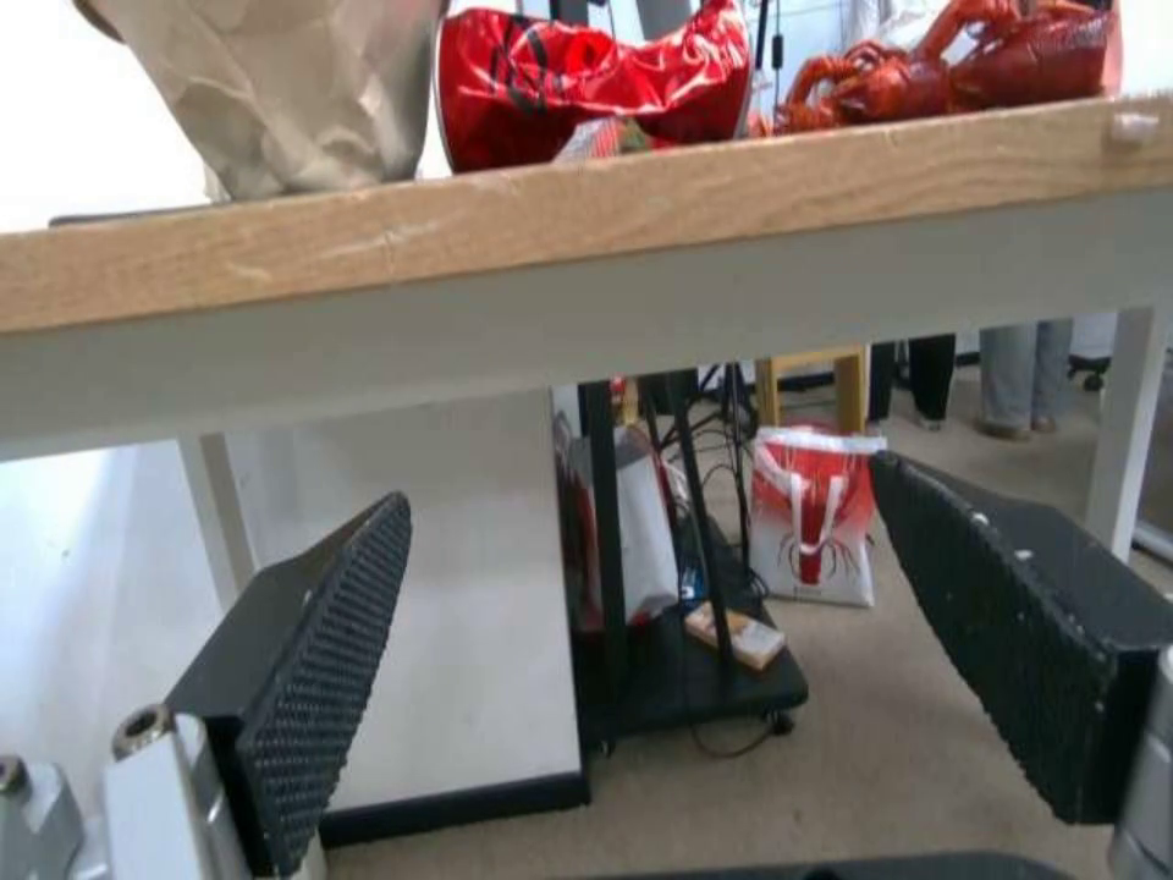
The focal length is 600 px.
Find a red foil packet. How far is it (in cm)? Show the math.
Pixel: (519, 81)
Edges: (437, 93), (749, 57)
Span in pixels = sqrt((749 - 437)**2 + (93 - 57)**2) = 314 px
Physical span ~ 12.6 cm
Distance from the camera = focal length * physical span / span in pixels = 600 * 12.6 / 314 = 24.1 cm
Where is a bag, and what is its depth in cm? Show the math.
Pixel: (813, 505)
Edges: (752, 510), (870, 519)
Span in pixels = sqrt((870 - 752)**2 + (519 - 510)**2) = 118 px
Physical span ~ 25.7 cm
Distance from the camera = focal length * physical span / span in pixels = 600 * 25.7 / 118 = 130.7 cm
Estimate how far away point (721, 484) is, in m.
2.018
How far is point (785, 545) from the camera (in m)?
1.397
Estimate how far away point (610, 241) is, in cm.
17.3
